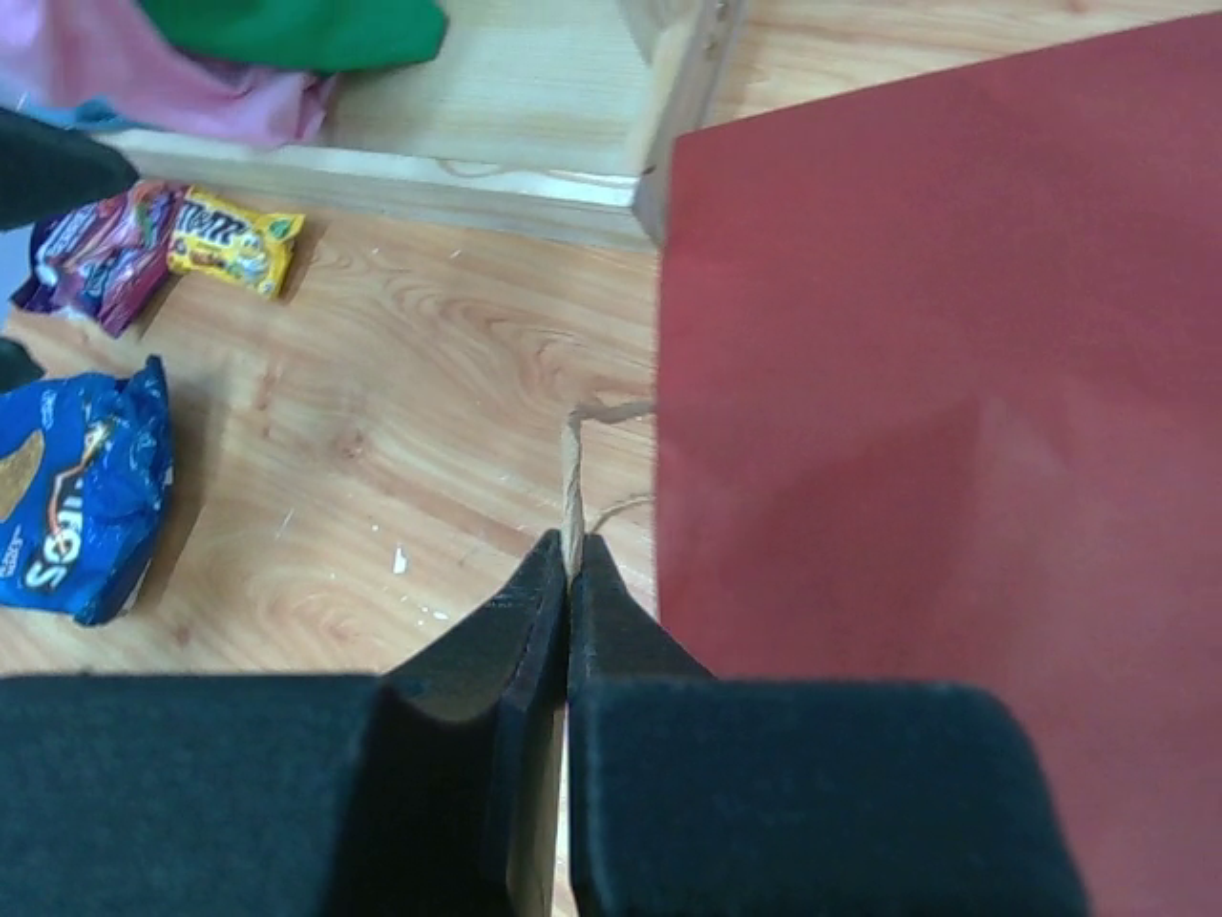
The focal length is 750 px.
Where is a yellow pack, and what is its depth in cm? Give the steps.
Location: (235, 237)
Edges: (223, 280), (243, 208)
Size in the image = sqrt((243 - 223)**2 + (280 - 208)**2) = 75 px
Physical size ~ 5.2 cm
Depth = focal length * physical size / size in the image = 750 * 5.2 / 75 = 52.0 cm
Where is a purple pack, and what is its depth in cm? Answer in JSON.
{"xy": [96, 251], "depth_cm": 56.4}
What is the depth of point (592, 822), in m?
0.030
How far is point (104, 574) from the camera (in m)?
0.463
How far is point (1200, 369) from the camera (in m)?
0.179
